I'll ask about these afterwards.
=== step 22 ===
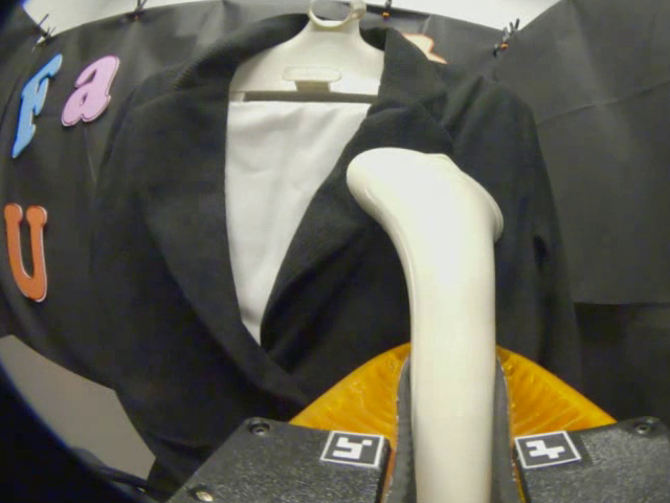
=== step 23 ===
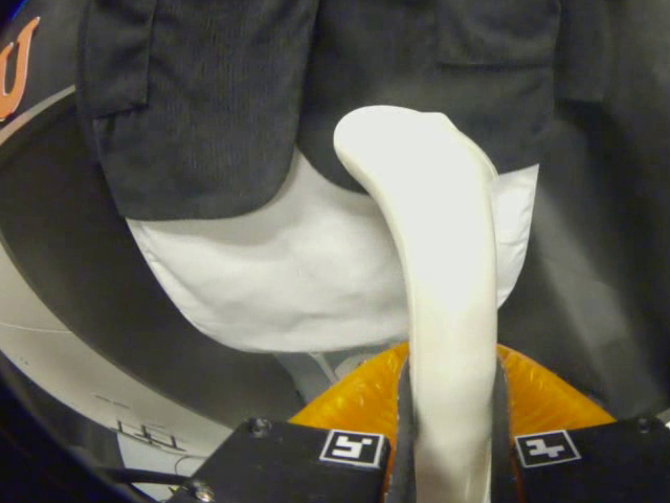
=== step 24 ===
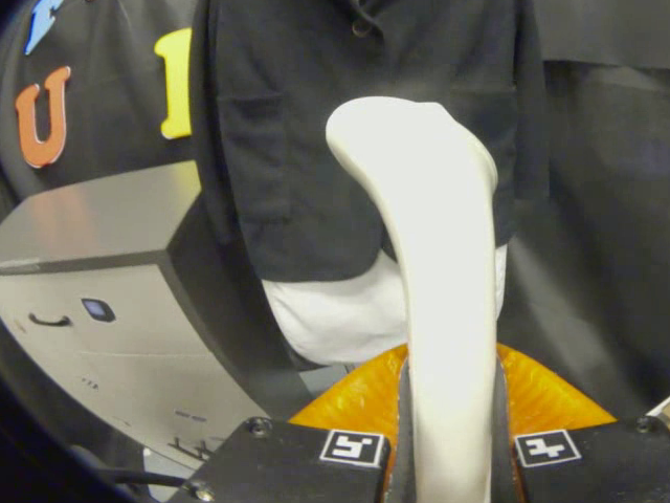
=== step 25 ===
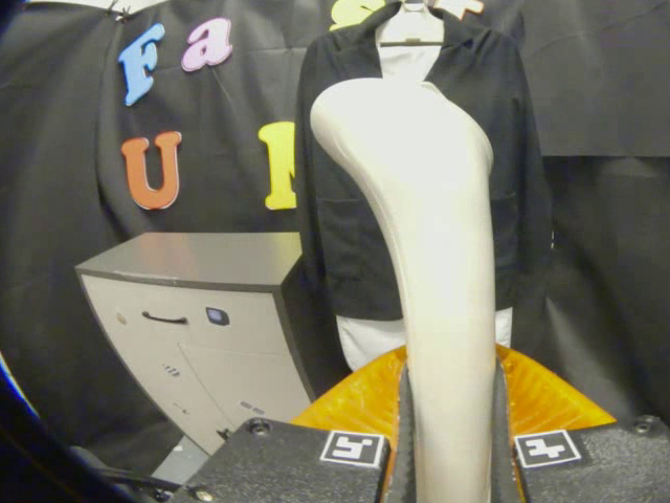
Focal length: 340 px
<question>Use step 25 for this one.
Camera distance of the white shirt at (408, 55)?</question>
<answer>47.5 centimetres</answer>
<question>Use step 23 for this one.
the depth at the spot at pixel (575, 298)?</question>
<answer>54.4 centimetres</answer>
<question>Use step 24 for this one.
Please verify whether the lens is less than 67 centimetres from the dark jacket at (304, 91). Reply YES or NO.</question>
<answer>YES</answer>
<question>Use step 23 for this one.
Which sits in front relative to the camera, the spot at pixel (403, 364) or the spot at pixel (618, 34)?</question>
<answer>The spot at pixel (403, 364)</answer>
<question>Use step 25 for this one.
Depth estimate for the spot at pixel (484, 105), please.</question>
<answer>43.5 centimetres</answer>
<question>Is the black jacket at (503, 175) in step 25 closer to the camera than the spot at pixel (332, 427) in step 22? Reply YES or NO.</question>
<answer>NO</answer>
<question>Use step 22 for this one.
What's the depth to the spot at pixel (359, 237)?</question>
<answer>18.8 centimetres</answer>
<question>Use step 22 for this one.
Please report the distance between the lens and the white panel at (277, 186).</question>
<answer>21.0 centimetres</answer>
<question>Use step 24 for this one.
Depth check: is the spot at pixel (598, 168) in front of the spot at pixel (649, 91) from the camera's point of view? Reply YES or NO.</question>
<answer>NO</answer>
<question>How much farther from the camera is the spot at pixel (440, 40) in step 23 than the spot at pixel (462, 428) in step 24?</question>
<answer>3.9 centimetres</answer>
